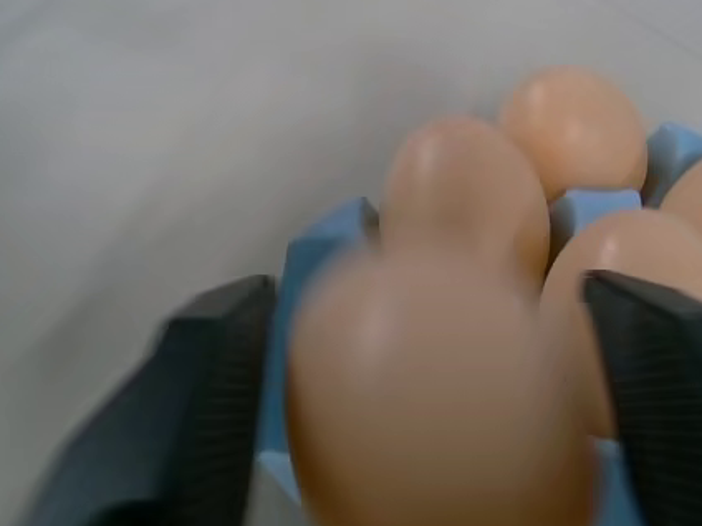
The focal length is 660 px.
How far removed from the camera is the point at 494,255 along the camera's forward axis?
0.14 meters

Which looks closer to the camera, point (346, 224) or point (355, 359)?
point (355, 359)

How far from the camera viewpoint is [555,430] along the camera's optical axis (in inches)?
3.09

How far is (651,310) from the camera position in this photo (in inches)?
3.05

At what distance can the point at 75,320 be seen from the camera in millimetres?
179

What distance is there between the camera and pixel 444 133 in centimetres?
15.3

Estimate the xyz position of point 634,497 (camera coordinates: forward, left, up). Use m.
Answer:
(0.076, -0.034, -0.028)

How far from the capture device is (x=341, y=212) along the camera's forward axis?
166 mm

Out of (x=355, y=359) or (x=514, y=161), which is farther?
(x=514, y=161)

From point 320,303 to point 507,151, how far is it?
0.275 ft

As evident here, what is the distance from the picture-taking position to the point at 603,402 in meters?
0.11

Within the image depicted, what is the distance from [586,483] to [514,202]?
79 mm

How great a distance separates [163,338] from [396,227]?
80 mm

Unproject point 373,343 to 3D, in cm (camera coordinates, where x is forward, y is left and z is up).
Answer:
(7.9, -0.3, -1.0)

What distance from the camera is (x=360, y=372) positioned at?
0.256 ft

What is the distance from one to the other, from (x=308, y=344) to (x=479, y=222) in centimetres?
6.8

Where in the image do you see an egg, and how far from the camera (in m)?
(434, 414), 0.075 m

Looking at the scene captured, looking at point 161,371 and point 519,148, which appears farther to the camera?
point 519,148
